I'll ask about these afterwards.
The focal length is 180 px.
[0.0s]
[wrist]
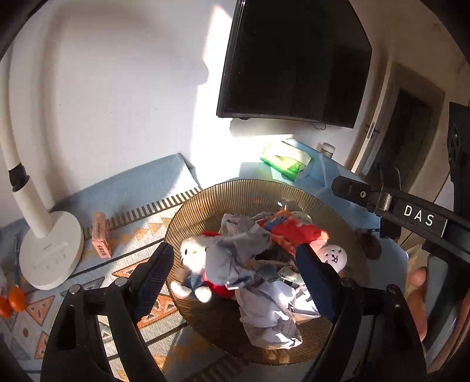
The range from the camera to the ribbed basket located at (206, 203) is 26 centimeters.
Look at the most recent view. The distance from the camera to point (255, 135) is 52 centimeters.
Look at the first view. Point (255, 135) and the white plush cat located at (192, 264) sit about 44 centimeters from each other.
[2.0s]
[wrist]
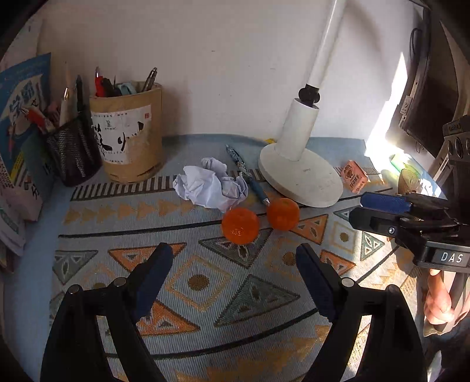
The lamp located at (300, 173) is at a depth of 27 centimeters.
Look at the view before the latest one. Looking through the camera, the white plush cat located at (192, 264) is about 18 centimeters away.
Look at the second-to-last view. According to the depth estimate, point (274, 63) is 27 centimeters from the camera.
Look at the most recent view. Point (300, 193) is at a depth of 24 centimeters.
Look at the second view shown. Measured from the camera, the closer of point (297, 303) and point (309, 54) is point (297, 303).
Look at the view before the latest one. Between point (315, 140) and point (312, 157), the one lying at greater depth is point (315, 140).
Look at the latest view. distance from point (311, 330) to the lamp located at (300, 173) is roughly 22 centimeters
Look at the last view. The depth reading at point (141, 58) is 18 centimeters.
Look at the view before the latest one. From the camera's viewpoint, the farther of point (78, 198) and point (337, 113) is point (337, 113).
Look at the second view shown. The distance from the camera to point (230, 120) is 30 centimeters.
